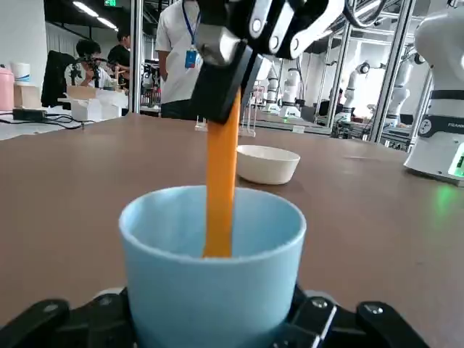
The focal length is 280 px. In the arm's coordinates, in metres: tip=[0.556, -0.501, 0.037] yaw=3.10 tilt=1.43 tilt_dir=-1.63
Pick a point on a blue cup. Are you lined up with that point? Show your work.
Blue cup: pixel (211, 268)
Spot straight below the gripper: (218, 269)
Error right in the picture ≈ -0.001 m
Error up in the picture ≈ -0.072 m
Picture right, in the arm's axes = (cos(yaw), sin(yaw)) = (cos(3.10), sin(3.10)) = (-0.999, 0.042)
Picture up, in the arm's axes = (-sin(yaw), cos(yaw)) = (-0.042, -0.999)
Move = error right × picture right + error up × picture up = -0.001 × (-0.999, 0.042) + (-0.072) × (-0.042, -0.999) = (0.004, 0.072) m
Goal = tip + move = (0.556, -0.501) + (0.004, 0.072) = (0.560, -0.429) m
Length of the move = √(0.004² + 0.072²) = 0.072 m
Lined up (within 0.02 m)? 0.072 ≥ 0.02, so no
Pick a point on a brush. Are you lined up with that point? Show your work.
Brush: pixel (222, 185)
Spot straight below the gripper: (218, 269)
Error right in the picture ≈ -0.001 m
Error up in the picture ≈ -0.019 m (measured parallel to the ground, though from here the point appears above the landing spot)
Picture right, in the arm's axes = (cos(yaw), sin(yaw)) = (cos(3.10), sin(3.10)) = (-0.999, 0.042)
Picture up, in the arm's axes = (-sin(yaw), cos(yaw)) = (-0.042, -0.999)
Move = error right × picture right + error up × picture up = -0.001 × (-0.999, 0.042) + (-0.019) × (-0.042, -0.999) = (0.002, 0.019) m
Goal = tip + move = (0.556, -0.501) + (0.002, 0.019) = (0.558, -0.482) m
Length of the move = √(0.002² + 0.019²) = 0.019 m
Lined up (within 0.02 m)? 0.019 < 0.02, so yes
